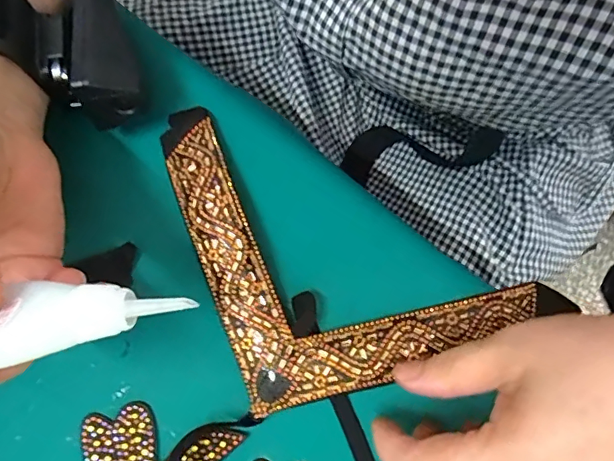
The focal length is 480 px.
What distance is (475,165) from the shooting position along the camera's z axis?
0.401 meters

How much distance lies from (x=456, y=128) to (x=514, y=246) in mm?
112

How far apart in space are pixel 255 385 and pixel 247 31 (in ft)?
1.025

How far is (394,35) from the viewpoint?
23.8 centimetres

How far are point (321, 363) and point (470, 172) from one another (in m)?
0.246

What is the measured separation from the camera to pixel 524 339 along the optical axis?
181 millimetres

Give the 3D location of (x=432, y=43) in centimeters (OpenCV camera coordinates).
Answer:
(6.0, -8.9, 22.8)

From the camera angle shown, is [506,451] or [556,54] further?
[556,54]

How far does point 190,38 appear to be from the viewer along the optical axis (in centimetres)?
39.8

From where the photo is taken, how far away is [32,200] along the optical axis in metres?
0.201

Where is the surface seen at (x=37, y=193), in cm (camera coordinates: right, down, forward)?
(-11.4, -1.5, 20.3)

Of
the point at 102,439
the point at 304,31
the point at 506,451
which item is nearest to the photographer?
the point at 506,451

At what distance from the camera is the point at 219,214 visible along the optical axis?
23.6 centimetres

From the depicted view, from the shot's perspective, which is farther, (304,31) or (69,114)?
(304,31)

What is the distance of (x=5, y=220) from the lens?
0.191 metres

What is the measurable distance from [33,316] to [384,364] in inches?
5.89

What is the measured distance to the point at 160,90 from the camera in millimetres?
255

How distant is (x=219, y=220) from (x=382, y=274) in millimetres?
88

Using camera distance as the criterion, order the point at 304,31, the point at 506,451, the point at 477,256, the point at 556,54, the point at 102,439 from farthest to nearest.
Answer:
the point at 477,256 → the point at 304,31 → the point at 102,439 → the point at 556,54 → the point at 506,451

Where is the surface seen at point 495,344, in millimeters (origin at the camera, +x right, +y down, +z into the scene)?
(75, 45, 190)

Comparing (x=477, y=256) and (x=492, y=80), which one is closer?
(x=492, y=80)

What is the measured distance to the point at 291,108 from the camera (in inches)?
17.05

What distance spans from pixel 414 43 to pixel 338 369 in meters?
0.162
